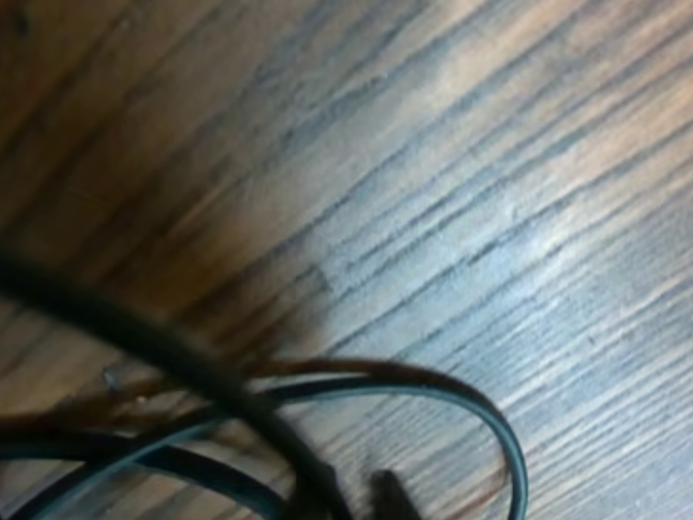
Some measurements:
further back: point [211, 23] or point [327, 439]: Point [327, 439].
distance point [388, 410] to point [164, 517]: 49 mm.
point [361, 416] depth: 117 mm.
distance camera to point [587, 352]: 120 mm.
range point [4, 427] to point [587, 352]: 106 mm.
